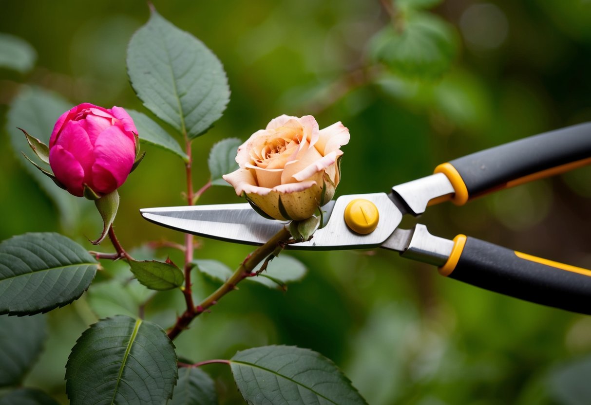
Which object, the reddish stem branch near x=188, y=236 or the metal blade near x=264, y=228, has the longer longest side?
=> the metal blade
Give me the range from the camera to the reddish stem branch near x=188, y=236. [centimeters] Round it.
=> ~29 cm
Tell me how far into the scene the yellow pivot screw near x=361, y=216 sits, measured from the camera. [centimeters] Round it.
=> ~28 cm
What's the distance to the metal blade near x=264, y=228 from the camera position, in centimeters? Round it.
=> ~27 cm
